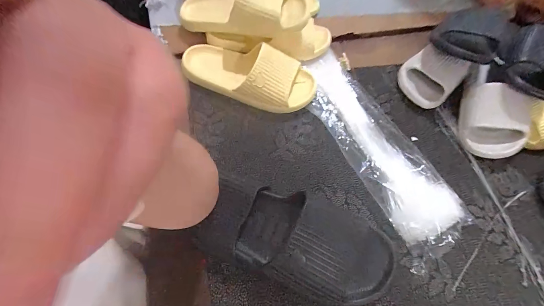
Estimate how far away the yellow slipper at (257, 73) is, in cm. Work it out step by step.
Opposite edges: (188, 48), (314, 97)
Physical size across the line of sight ≈ 25.0 cm
Size in the image = √((314 − 188)² + (97 − 48)²) = 135 px
Focal length ≈ 260 px
Distance from the camera = focal length × physical size ÷ size in the image = 260 × 25.0 ÷ 135 = 48.1 cm
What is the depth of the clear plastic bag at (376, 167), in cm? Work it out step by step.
Opposite edges: (315, 58), (449, 250)
Physical size across the line of sight ≈ 41.8 cm
Size in the image = √((449 − 315)² + (250 − 58)²) = 234 px
Distance from the camera = focal length × physical size ÷ size in the image = 260 × 41.8 ÷ 234 = 46.4 cm
